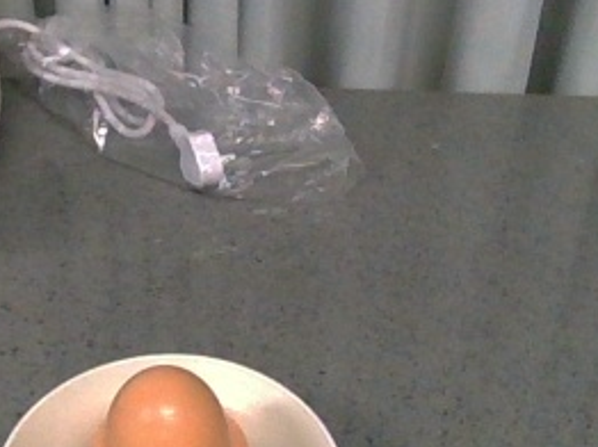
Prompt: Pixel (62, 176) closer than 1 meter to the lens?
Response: Yes

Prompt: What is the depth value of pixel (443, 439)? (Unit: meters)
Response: 0.395 meters

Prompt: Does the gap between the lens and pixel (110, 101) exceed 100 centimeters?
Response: No

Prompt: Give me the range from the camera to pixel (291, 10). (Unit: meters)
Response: 0.660 meters

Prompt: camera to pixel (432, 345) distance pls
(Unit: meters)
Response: 0.445 meters

